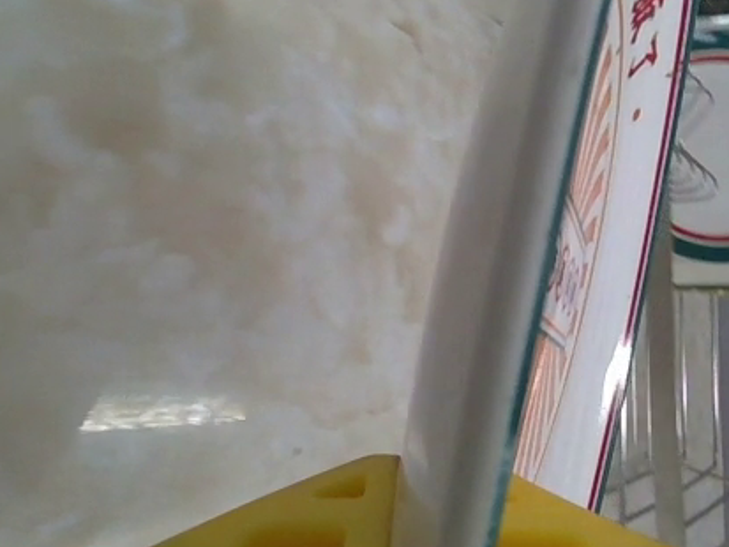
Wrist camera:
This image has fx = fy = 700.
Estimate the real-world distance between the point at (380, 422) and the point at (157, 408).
My estimate is 0.119 meters.
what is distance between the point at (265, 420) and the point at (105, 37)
I get 0.154 meters.
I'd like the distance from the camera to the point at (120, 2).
The camera is 0.241 meters from the point at (120, 2).
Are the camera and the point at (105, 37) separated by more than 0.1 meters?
Yes
